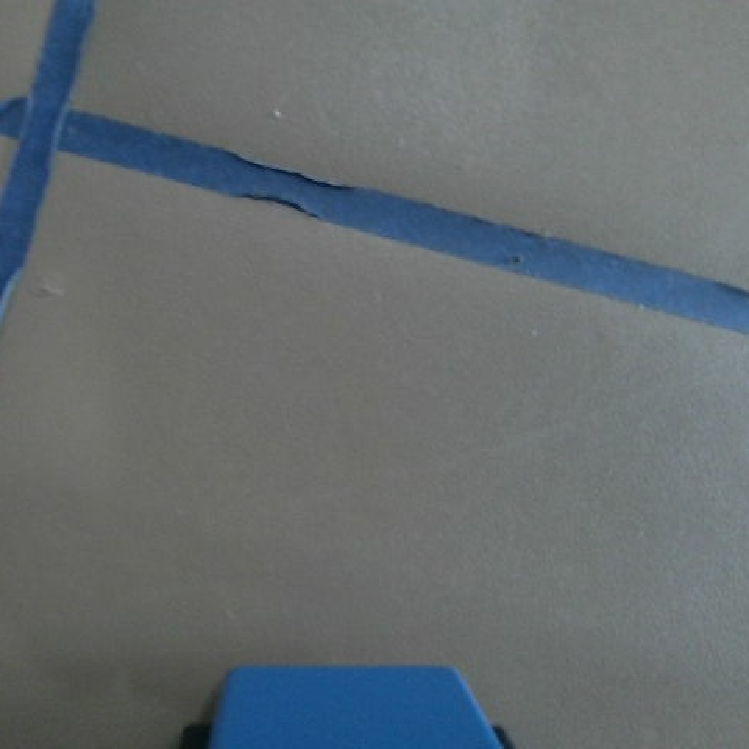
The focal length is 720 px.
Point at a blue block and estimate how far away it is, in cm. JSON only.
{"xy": [273, 706], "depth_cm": 13.2}
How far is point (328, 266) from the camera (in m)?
0.167
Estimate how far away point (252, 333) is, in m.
0.166
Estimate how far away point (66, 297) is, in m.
0.166
